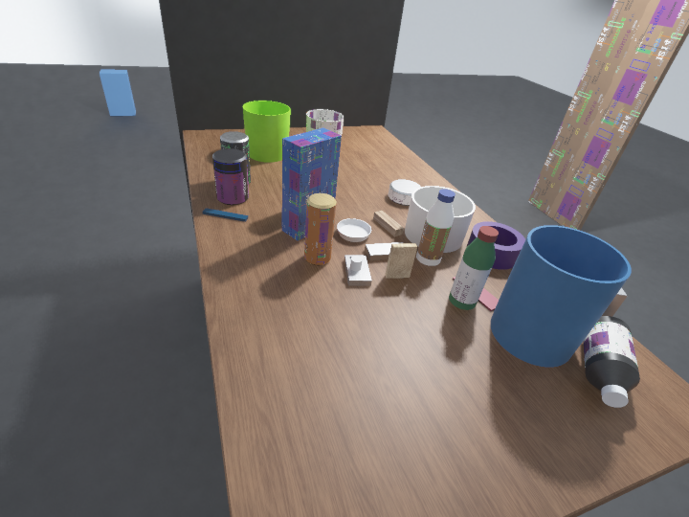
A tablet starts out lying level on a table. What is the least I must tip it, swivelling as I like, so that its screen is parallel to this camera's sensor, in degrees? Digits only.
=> 53
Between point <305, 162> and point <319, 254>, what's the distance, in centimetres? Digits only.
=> 17
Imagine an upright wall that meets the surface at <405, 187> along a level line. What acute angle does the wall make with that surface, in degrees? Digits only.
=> 90
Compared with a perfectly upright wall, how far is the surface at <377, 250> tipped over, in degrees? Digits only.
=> 88
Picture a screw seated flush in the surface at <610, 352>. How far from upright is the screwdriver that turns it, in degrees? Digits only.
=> 27
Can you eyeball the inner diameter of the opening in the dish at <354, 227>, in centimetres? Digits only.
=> 7
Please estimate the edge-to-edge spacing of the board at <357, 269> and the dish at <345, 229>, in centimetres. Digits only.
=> 6
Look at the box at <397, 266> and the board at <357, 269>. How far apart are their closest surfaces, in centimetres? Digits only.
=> 3
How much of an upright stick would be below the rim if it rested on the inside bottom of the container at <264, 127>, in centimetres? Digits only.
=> 13
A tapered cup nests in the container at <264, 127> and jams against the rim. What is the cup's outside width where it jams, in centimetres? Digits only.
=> 13
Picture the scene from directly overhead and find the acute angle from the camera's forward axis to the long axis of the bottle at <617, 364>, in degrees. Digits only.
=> 20
